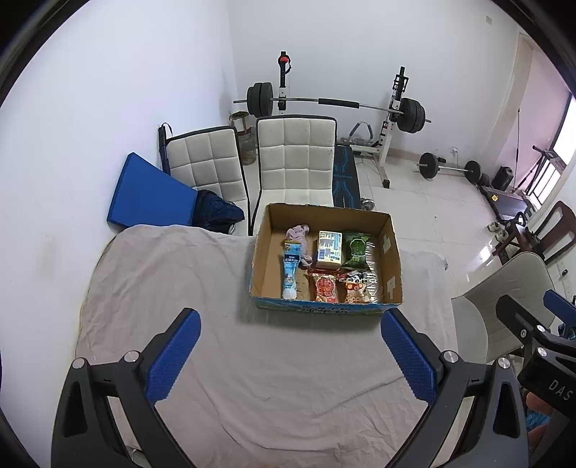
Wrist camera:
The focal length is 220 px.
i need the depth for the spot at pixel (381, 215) 54.8 centimetres
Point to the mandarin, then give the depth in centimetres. The camera can't see the mandarin from here.
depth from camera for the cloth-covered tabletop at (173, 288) 53.8 centimetres
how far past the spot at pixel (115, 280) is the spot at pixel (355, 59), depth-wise 80.6 centimetres
